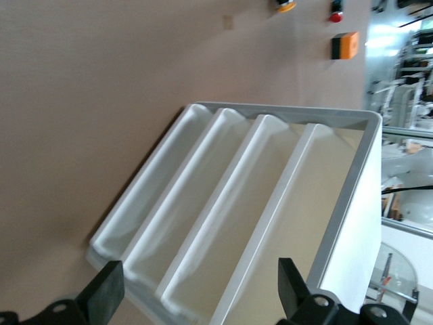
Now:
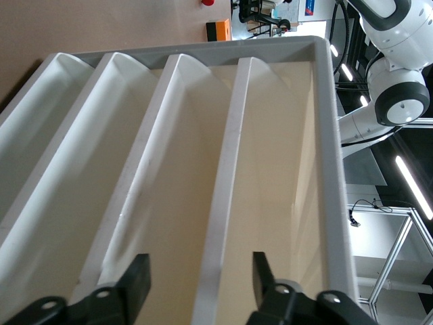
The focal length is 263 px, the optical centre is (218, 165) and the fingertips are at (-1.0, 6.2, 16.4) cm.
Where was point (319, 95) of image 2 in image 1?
[353, 161]
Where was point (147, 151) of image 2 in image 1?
[228, 186]
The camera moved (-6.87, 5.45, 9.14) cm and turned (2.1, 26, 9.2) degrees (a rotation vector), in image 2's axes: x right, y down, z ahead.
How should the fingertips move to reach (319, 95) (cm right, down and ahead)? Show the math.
Same point in image 1: (353, 161)
Lens distortion: small
With the camera's turn undone = (353, 161) rotated by (-2.1, -26, -9.2) degrees = (222, 161)
Disparity in x = 222 − 319 = -97 px
Pixels from centre = 222 − 218 = 4 px
Depth = (focal length × move right − pixels from centre × move ahead) / disparity = (263 × (-6.87) − 4 × 9.14) / (-97) = (-1806.81 − 36.56) / (-97) = -1843.37 / (-97) = 19.0 cm
Right of the camera = (x − centre x) × depth / focal length = (319 − 218) × 19.0 / 263 = 7.3 cm
Down from the camera = (y − centre y) × depth / focal length = (95 − 165) × 19.0 / 263 = -5.1 cm
Offset = (right, down, depth) − fingertips = (7.3, -5.1, 19.0) − (-1.0, 6.2, 16.4) = (8.3, -11.3, 2.6) cm
If I closed now, would that point be between the fingertips? no
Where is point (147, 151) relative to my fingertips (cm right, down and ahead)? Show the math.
Same point in image 1: (228, 186)
Lens distortion: small
With the camera's turn undone = (228, 186) rotated by (-2.1, -26, -9.2) degrees = (107, 206)
Disparity in y = 206 − 151 = 55 px
Pixels from centre = 206 − 165 = 41 px
Depth = (focal length × move down − pixels from centre × move ahead) / disparity = (263 × 5.45 − 41 × 9.14) / 55 = (1433.35 − 374.74) / 55 = 1058.61 / 55 = 19.2 cm
Right of the camera = (x − centre x) × depth / focal length = (147 − 218) × 19.2 / 263 = -5.2 cm
Down from the camera = (y − centre y) × depth / focal length = (151 − 165) × 19.2 / 263 = -1.0 cm
Offset = (right, down, depth) − fingertips = (-5.2, -1.0, 19.2) − (-1.0, 6.2, 16.4) = (-4.2, -7.2, 2.8) cm
If I closed now, would that point be between the fingertips? no
